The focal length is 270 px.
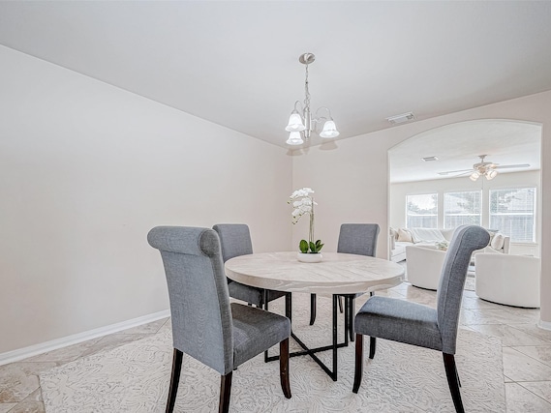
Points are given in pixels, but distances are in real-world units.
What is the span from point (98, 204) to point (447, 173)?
25.9ft

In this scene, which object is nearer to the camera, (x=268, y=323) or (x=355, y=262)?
(x=268, y=323)

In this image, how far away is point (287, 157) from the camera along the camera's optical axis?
4.79 m

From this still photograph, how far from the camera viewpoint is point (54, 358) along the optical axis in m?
1.94

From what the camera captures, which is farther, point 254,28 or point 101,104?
point 101,104

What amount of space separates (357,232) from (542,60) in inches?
77.2

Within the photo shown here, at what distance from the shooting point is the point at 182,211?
10.0 ft

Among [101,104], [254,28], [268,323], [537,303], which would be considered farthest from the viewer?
[537,303]

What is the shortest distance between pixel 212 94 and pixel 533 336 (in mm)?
3722

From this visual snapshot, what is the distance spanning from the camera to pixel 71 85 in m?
2.18

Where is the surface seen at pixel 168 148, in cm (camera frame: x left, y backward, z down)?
(119, -292, -64)

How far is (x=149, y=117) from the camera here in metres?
2.75

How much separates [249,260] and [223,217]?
1.65 meters

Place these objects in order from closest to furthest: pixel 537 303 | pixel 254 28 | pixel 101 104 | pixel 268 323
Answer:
pixel 268 323, pixel 254 28, pixel 101 104, pixel 537 303

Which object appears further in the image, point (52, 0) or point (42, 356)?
point (42, 356)

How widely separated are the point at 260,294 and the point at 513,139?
15.8 ft

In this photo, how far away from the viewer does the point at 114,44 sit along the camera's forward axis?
187 cm

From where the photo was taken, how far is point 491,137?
428 cm

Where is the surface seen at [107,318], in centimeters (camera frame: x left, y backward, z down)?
(154, -240, 103)

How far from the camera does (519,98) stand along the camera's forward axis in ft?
9.56

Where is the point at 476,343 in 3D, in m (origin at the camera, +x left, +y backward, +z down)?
(-1.67, -2.33, 1.14)

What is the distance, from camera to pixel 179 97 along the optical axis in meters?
2.73

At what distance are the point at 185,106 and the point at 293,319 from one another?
101 inches
